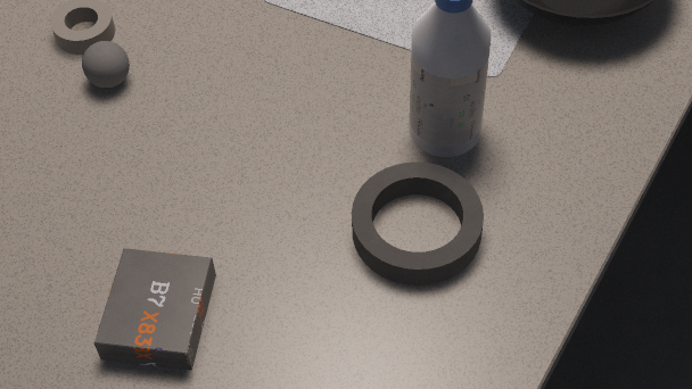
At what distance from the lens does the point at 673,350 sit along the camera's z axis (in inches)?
64.27

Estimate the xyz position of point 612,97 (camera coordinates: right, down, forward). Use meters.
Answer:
(0.245, -0.089, 1.034)

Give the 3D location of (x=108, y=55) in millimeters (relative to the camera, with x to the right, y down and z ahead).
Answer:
(-214, -126, 1028)

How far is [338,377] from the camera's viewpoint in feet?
2.86

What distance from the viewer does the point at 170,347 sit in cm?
86.0

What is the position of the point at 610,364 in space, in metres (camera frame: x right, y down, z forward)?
(0.383, 0.246, 1.622)

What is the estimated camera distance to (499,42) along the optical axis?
3.533ft

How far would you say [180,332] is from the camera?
868 millimetres

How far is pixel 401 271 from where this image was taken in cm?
90.6

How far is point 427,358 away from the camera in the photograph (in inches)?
34.60

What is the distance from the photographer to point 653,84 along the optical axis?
1.04 m

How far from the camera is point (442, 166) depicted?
96.2cm

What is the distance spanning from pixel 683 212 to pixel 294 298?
1.04m

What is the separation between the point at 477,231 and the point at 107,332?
305 millimetres
